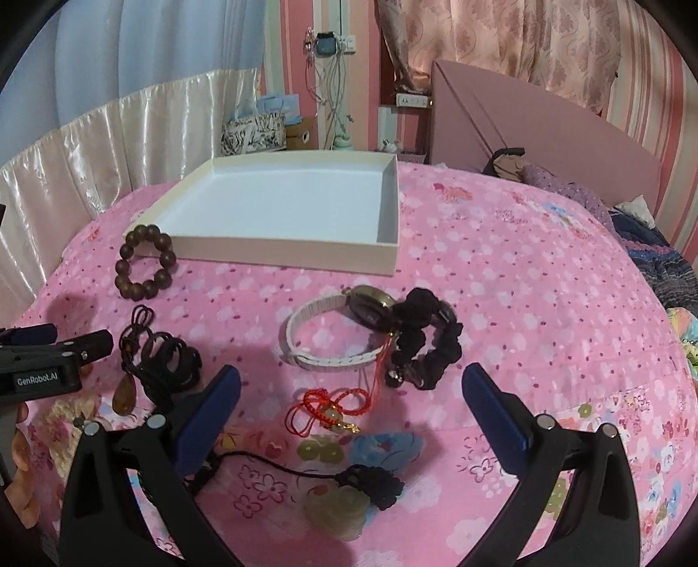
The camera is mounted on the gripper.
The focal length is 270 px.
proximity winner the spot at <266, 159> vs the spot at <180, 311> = spot at <180, 311>
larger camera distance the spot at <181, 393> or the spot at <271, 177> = spot at <271, 177>
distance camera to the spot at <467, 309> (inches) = 8.3
